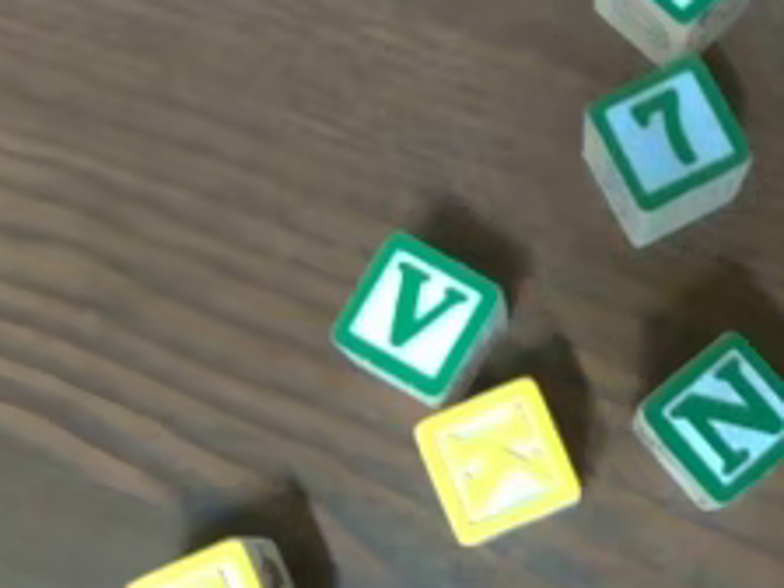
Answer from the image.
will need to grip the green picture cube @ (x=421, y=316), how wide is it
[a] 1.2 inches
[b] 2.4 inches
[a]
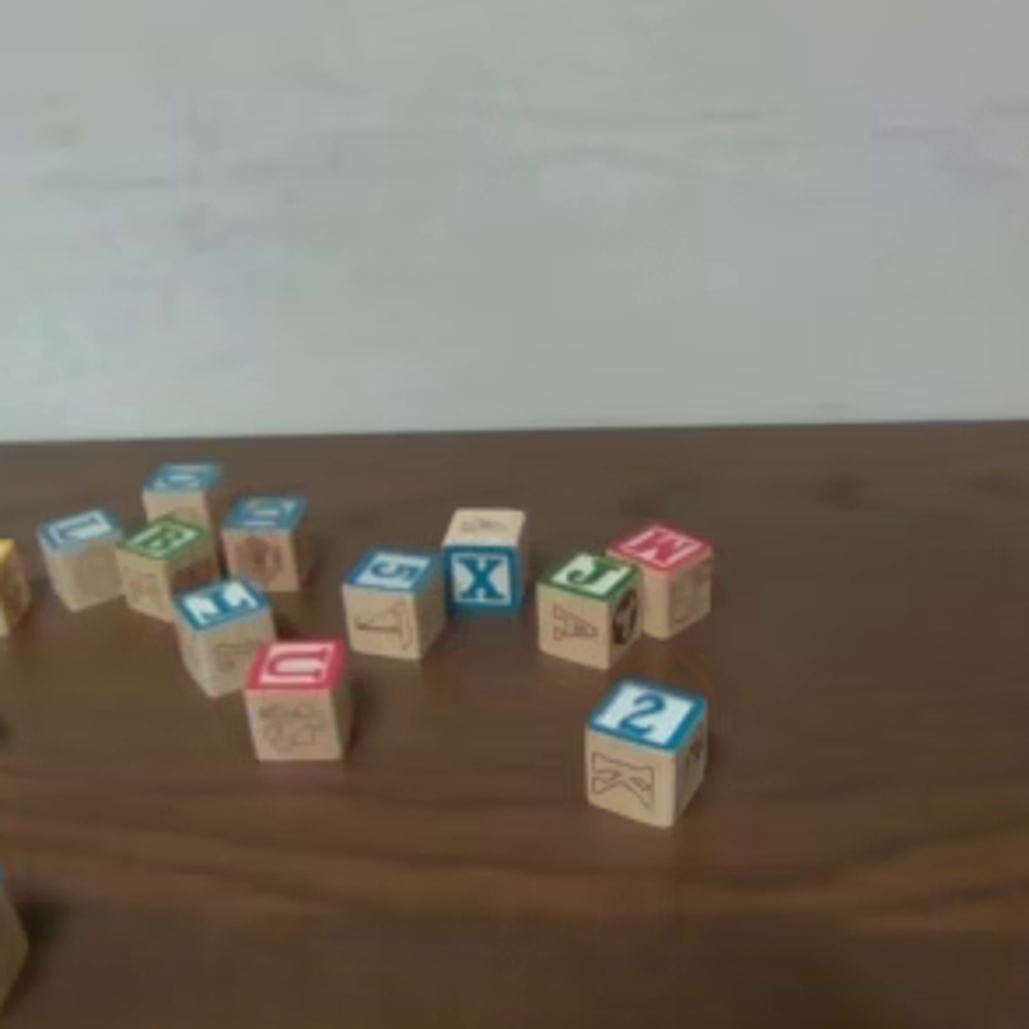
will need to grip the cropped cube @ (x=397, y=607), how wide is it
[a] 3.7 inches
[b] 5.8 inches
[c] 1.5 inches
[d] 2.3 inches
[c]
